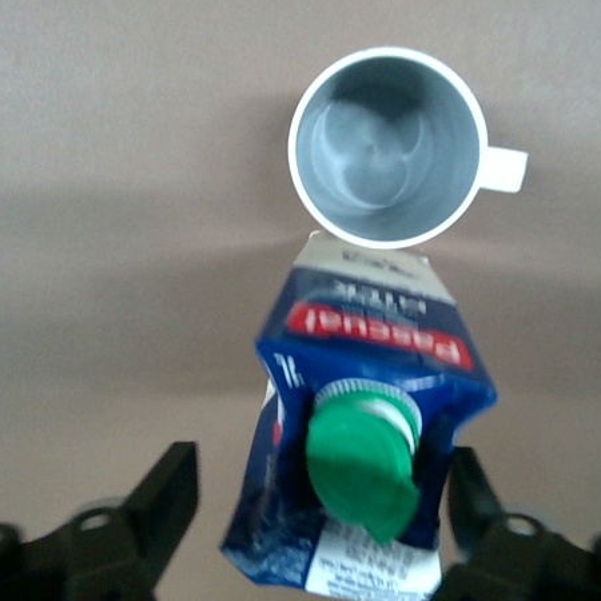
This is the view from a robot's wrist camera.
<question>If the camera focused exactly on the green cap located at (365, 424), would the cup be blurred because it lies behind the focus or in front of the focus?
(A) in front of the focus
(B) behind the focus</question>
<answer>(B)</answer>
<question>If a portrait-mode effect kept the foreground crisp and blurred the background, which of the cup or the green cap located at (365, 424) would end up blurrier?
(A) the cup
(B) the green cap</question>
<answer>(A)</answer>
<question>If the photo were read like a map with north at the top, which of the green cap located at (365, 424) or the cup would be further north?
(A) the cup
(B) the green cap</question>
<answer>(A)</answer>
